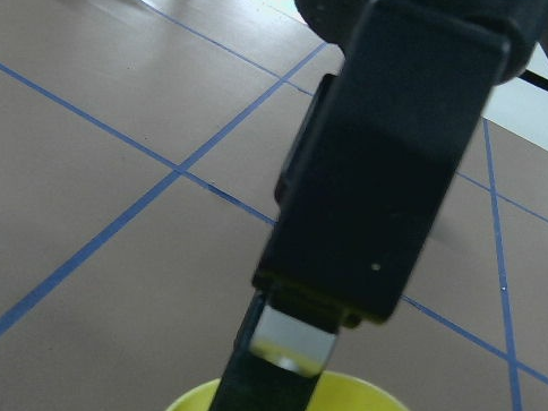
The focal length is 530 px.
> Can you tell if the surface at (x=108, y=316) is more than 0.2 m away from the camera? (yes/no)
Yes
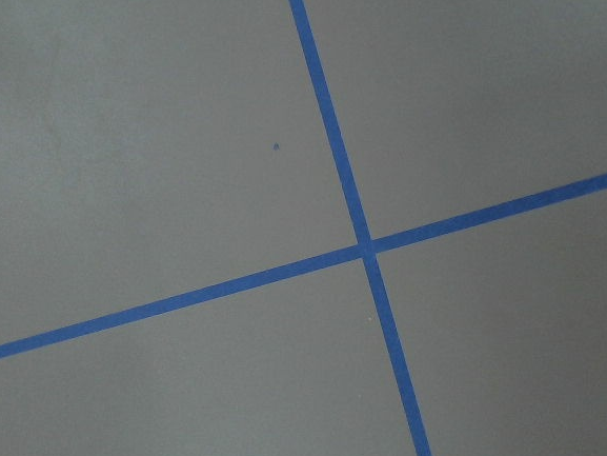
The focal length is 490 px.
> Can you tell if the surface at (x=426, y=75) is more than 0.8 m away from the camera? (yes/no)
No
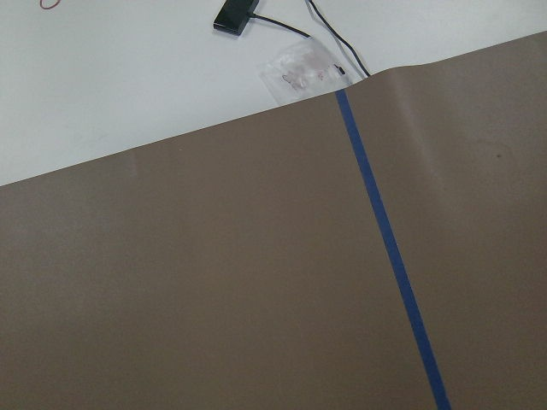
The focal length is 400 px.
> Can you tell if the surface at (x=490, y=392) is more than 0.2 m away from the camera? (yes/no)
Yes
